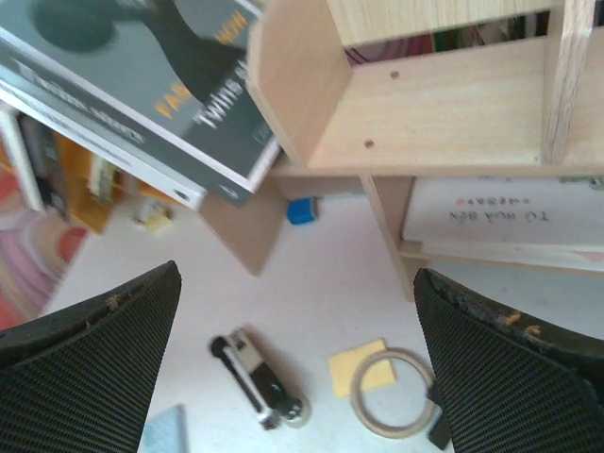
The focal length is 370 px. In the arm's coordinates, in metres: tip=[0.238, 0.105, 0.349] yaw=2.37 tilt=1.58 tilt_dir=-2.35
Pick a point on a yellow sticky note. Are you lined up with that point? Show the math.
Yellow sticky note: at (344, 363)
Going straight down, the gripper lands at: (426, 442)
Offset right in the image: about -0.082 m
Offset up in the image: about 0.094 m
Image right, in the arm's axes = (cos(yaw), sin(yaw)) = (cos(2.37), sin(2.37)) = (-0.717, 0.697)
Image up, in the arm's axes = (-sin(yaw), cos(yaw)) = (-0.697, -0.717)
Move = offset right * image right + offset up * image up = -0.082 * (-0.717, 0.697) + 0.094 * (-0.697, -0.717) = (-0.007, -0.125) m
Target = tip + move = (0.238, 0.105) + (-0.007, -0.125) = (0.231, -0.020) m
Length of the move = sqrt((-0.007)^2 + (-0.125)^2) = 0.125 m
Lined up (within 0.02 m)? 0.125 >= 0.02, so no
